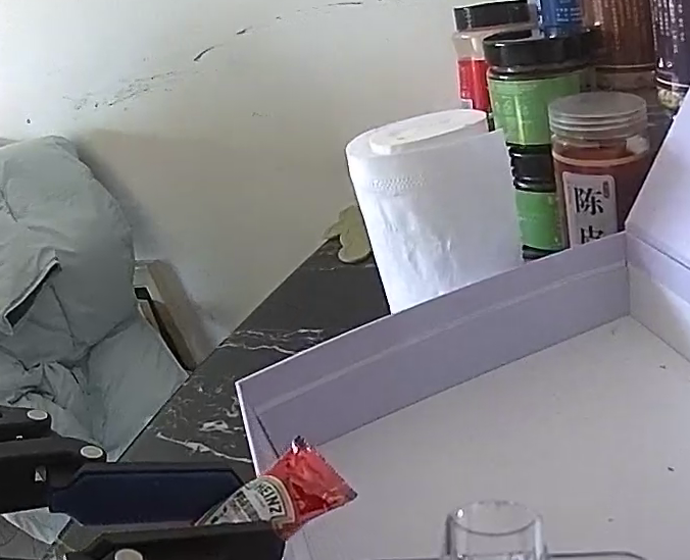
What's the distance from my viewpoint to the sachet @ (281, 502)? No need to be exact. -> About 7in
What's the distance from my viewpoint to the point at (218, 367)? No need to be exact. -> About 17in
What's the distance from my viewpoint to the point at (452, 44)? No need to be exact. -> About 21in
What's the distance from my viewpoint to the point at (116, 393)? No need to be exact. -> About 33in
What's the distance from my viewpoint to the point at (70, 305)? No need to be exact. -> About 32in
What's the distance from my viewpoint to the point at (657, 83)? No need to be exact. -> About 13in
